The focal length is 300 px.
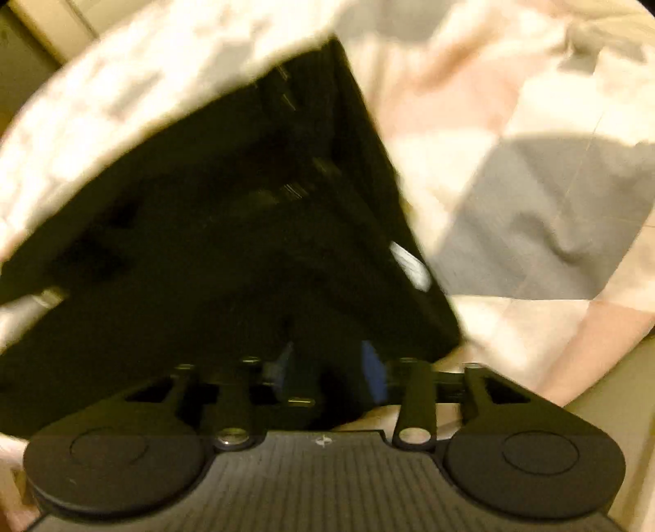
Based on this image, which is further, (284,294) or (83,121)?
(83,121)

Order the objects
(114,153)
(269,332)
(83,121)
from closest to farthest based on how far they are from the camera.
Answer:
(269,332) → (114,153) → (83,121)

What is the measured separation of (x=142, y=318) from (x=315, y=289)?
0.17 meters

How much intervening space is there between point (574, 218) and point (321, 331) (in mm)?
192

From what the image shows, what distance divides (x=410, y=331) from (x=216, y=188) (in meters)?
0.21

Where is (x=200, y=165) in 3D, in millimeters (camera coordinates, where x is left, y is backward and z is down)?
(120, -267, -109)

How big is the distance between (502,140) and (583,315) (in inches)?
5.46

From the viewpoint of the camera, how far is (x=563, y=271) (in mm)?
158

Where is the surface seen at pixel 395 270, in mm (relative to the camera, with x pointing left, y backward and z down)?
(-45, -190, -4)

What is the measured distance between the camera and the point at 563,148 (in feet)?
0.49

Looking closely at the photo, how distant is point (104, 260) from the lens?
0.28 metres

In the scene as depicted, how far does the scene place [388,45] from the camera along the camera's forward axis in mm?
228

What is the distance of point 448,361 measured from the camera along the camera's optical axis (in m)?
0.17

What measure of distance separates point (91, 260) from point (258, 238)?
0.23 metres

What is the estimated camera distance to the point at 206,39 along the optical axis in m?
0.43

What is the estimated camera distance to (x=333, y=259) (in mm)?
218

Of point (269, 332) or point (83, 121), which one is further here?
point (83, 121)

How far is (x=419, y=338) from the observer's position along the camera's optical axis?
174 millimetres

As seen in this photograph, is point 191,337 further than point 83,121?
No

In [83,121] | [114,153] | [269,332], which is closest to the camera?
[269,332]

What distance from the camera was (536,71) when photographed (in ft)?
0.57

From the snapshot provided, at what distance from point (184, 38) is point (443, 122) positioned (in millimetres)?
622

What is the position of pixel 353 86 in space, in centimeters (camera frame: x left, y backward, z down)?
(-2.5, -23.0, -16.7)
